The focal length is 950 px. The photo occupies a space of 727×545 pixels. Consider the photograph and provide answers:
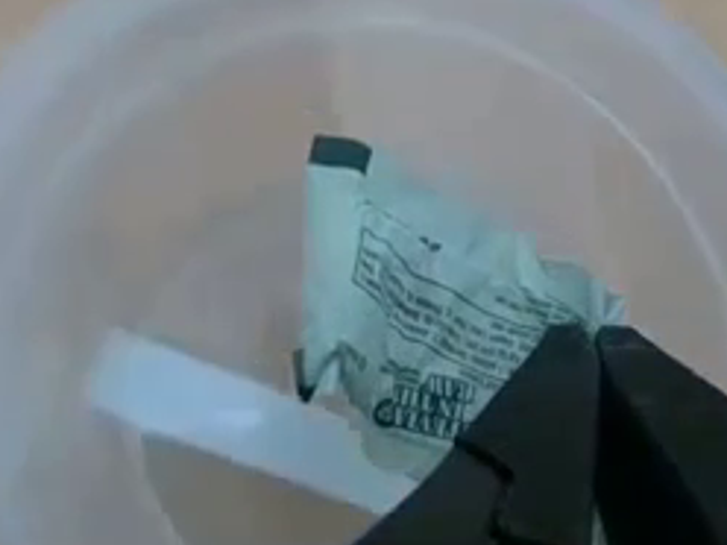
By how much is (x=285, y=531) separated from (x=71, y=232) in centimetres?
5.7

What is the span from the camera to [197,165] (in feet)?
0.529

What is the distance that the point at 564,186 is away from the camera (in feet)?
0.560

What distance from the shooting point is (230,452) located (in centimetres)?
14.8

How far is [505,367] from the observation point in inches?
4.21

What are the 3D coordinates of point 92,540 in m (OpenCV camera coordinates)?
(-0.038, 0.038, 0.145)

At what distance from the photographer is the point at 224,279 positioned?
0.156 m

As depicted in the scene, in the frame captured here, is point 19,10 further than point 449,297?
Yes

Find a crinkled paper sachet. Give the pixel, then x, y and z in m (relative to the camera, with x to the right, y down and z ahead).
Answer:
[417, 335], at (0.007, 0.007, 0.111)

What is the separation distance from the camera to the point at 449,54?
0.566 ft

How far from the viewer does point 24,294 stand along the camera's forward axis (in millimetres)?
153

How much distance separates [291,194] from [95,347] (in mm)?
38

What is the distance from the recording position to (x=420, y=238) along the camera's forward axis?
0.113m

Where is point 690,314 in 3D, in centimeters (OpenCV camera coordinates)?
(6.0, 0.8, 16.9)

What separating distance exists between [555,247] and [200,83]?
0.067m

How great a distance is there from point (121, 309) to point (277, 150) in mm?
36

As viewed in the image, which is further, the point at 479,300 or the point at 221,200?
the point at 221,200

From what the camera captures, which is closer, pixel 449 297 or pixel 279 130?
pixel 449 297
